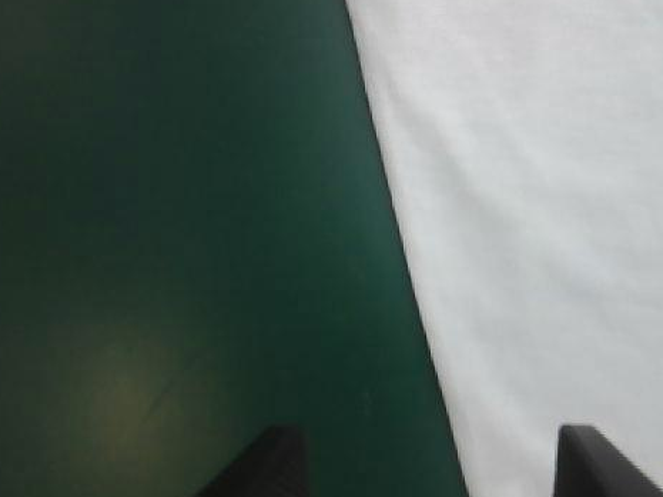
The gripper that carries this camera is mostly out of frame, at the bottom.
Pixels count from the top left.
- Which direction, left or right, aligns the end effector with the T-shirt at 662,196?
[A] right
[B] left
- [A] right
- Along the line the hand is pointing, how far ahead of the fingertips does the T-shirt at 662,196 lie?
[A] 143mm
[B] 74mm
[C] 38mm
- [A] 143mm
